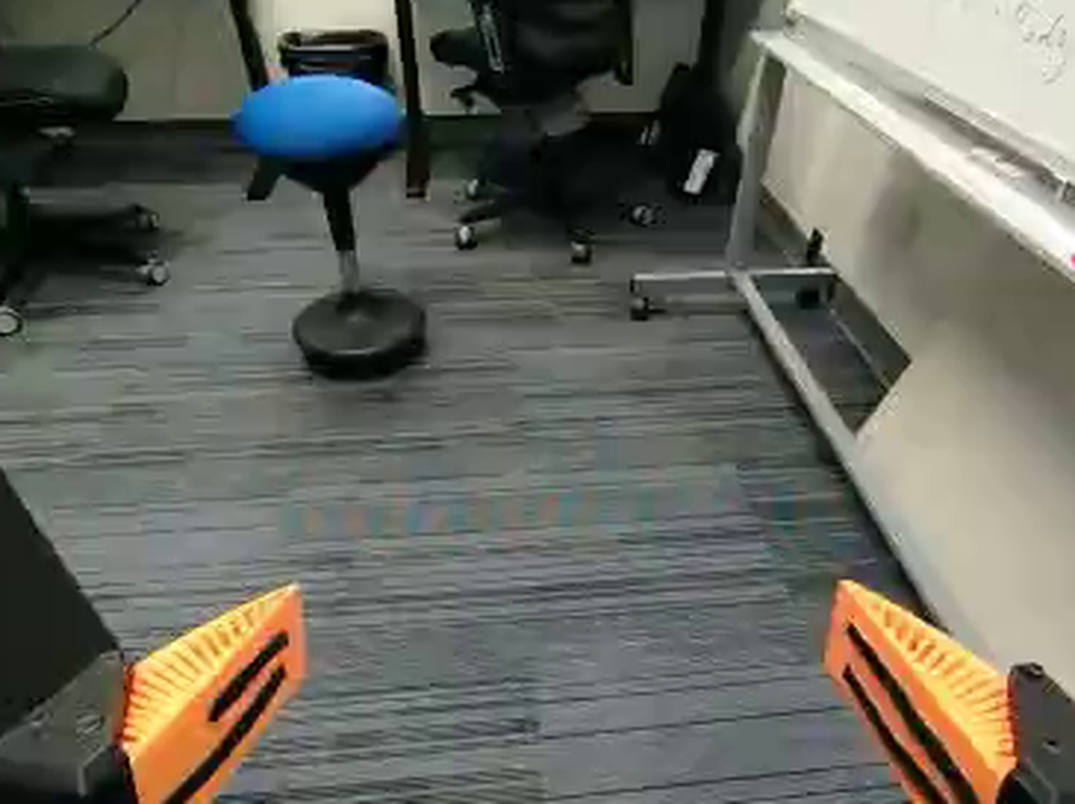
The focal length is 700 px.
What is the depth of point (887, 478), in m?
1.36
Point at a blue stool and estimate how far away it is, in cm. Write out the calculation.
Location: (325, 134)
Edges: (305, 77), (389, 372)
Apparent span = sqrt((389 - 305)^2 + (372 - 77)^2) = 307 px
Real span ≈ 62.4 cm
Distance from the camera = focal length * real span / apparent span = 700 * 62.4 / 307 = 142.3 cm
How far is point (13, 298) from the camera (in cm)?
192.1
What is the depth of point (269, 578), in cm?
123.9
